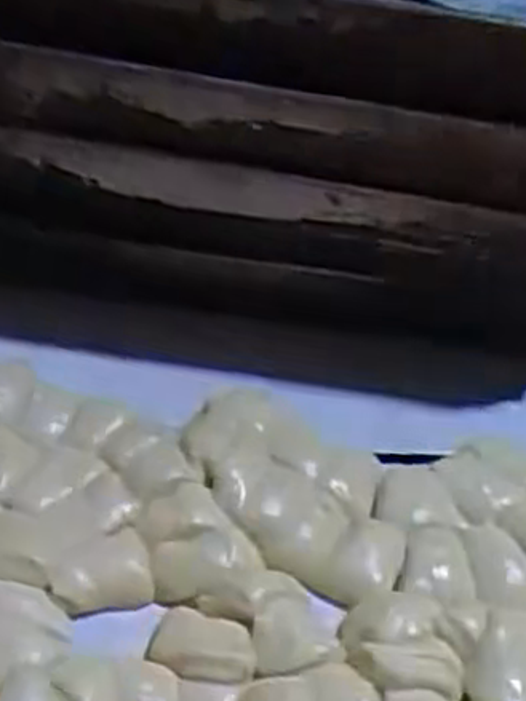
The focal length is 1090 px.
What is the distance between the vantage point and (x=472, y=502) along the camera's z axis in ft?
1.88

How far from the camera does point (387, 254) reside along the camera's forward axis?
2.011 feet

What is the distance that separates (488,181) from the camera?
1.870 feet

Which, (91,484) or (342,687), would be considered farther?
(91,484)

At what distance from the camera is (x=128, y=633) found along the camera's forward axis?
505 millimetres

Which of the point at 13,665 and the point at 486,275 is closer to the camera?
the point at 13,665

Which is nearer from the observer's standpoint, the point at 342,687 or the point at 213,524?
the point at 342,687

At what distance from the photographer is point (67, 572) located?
50.9 cm

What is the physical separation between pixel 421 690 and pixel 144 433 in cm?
18.7

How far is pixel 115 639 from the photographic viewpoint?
50.2cm

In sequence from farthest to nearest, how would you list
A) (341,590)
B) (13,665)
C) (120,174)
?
(120,174)
(341,590)
(13,665)

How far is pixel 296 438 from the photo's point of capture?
1.928 ft

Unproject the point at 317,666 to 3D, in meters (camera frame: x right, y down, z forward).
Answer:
(0.024, 0.142, 0.495)

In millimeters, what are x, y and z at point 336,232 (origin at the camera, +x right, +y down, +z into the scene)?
(41, -66, 604)

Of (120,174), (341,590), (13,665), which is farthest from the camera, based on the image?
(120,174)

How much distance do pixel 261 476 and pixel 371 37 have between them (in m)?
0.22

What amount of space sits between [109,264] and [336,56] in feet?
0.63

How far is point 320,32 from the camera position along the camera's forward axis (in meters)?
0.52

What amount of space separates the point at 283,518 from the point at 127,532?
78 mm

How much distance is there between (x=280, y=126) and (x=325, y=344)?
0.15m

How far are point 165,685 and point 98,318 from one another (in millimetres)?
249

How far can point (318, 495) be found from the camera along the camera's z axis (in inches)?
21.82

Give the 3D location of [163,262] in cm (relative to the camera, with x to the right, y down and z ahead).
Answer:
(-5.8, -5.1, 63.0)
